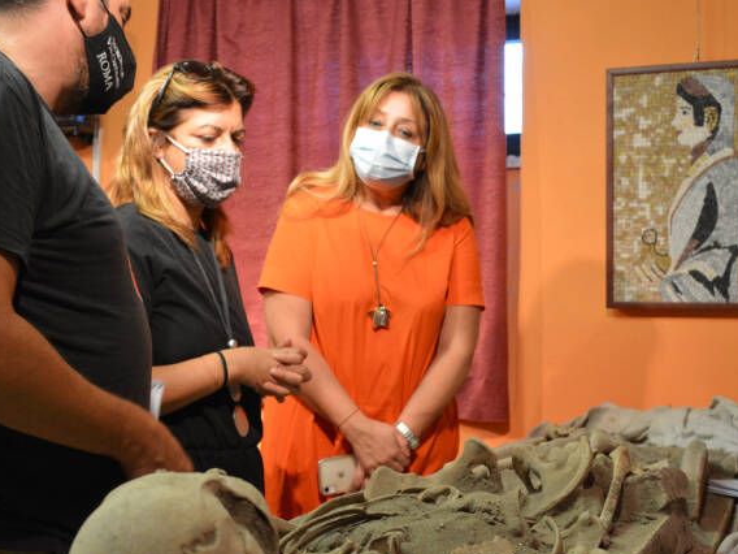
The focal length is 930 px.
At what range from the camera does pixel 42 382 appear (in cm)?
132

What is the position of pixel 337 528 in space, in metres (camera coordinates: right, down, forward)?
(-0.05, 0.41, 1.49)

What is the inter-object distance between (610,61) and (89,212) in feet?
9.05

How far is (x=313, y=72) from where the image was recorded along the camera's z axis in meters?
4.37

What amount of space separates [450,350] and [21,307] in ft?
5.13

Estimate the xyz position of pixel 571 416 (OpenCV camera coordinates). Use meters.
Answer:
(0.83, 0.57, 3.75)

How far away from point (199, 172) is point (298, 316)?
59 cm

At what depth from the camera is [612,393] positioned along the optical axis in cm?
370

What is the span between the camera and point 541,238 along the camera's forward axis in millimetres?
3837

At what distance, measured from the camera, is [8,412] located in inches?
52.1

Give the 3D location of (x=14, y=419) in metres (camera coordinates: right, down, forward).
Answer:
(-0.50, 0.20, 1.33)

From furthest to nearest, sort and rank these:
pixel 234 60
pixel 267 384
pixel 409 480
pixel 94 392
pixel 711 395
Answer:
pixel 234 60 → pixel 711 395 → pixel 267 384 → pixel 409 480 → pixel 94 392

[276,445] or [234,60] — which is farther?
[234,60]

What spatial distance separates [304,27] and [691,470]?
2990 mm

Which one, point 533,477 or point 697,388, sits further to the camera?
point 697,388

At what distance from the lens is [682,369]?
3.61 metres

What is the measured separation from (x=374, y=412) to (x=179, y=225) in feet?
2.69

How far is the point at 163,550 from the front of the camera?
0.87 m

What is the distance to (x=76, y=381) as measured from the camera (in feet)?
4.49

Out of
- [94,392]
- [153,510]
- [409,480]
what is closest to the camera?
[153,510]

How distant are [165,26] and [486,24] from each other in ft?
5.40

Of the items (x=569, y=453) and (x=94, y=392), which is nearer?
(x=94, y=392)

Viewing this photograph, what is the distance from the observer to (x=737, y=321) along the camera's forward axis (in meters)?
3.52
